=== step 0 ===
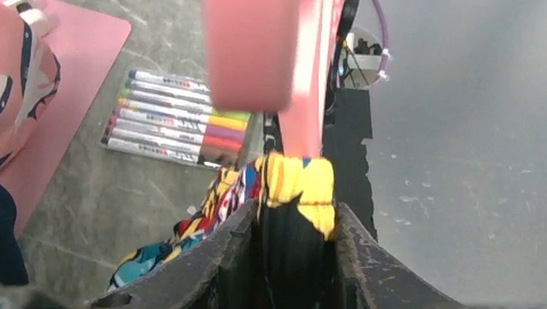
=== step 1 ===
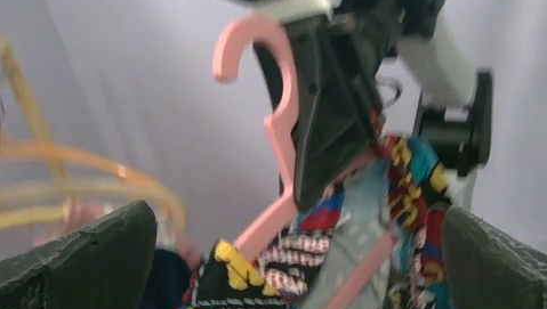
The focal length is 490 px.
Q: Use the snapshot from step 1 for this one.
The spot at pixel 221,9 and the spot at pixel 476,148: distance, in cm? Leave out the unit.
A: 54.3
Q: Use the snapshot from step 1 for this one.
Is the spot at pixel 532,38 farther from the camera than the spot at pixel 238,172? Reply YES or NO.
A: NO
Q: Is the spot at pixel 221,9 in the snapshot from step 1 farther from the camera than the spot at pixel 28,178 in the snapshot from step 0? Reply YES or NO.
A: YES
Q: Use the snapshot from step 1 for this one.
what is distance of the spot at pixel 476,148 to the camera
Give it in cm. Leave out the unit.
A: 60.0
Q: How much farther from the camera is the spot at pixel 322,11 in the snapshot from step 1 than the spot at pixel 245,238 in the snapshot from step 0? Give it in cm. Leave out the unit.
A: 21.4
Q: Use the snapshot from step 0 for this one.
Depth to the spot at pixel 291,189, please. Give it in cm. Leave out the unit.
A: 13.0
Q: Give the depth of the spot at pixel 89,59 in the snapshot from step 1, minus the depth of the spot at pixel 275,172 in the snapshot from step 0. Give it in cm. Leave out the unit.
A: 93.4
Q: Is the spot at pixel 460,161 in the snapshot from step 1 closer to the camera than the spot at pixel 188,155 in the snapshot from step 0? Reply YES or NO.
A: NO
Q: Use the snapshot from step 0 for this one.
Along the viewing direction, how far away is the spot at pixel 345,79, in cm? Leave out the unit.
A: 58.7
